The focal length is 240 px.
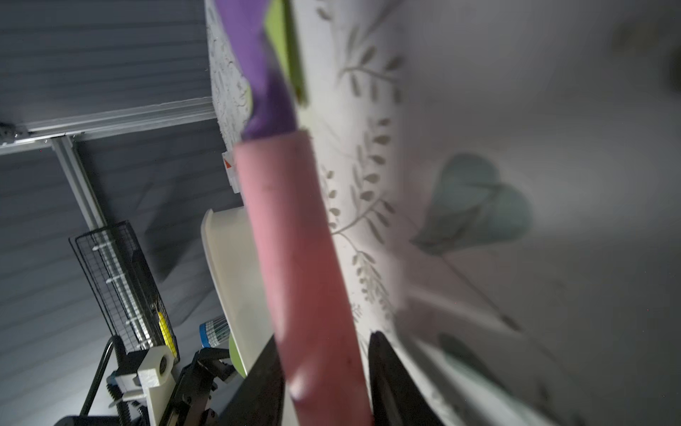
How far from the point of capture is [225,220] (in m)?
0.246

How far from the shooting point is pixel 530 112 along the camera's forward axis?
3.4cm

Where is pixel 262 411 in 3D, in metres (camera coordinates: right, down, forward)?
(-0.018, 0.050, 0.064)

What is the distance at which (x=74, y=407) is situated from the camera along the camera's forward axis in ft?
2.137

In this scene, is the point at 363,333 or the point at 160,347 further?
the point at 160,347

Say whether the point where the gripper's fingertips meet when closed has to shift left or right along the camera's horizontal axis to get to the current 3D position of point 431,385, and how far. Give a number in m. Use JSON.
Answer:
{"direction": "right", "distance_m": 0.034}

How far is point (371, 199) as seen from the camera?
7.9 cm

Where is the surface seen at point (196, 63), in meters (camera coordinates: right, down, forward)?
(-0.272, -0.278, 0.489)

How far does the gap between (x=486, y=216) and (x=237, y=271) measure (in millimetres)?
209

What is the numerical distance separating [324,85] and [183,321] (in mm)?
900

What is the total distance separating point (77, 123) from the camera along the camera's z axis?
0.581 meters

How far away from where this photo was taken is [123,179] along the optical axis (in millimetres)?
666

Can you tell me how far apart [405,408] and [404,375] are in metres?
0.011

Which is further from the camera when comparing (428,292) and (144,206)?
(144,206)

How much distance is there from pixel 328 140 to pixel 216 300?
84.9 centimetres

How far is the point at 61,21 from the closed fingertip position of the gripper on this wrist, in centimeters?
47.3

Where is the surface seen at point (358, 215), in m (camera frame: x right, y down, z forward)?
(0.011, 0.002, 0.091)

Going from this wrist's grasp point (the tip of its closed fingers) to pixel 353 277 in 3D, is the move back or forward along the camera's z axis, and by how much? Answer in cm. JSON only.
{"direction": "forward", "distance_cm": 1.9}

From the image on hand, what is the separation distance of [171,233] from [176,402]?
53.0cm

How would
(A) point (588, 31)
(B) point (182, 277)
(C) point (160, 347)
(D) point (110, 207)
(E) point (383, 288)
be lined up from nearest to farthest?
1. (A) point (588, 31)
2. (E) point (383, 288)
3. (C) point (160, 347)
4. (D) point (110, 207)
5. (B) point (182, 277)

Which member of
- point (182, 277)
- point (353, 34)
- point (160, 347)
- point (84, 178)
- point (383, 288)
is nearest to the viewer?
point (353, 34)

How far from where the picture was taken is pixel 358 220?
93mm

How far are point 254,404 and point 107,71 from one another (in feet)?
1.959

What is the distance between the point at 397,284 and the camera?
0.265ft

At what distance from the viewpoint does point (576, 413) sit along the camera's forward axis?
0.041 m

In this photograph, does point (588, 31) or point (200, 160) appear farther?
point (200, 160)

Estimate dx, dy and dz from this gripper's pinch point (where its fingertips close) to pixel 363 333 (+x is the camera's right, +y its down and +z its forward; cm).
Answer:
(1.7, 1.0, 3.0)
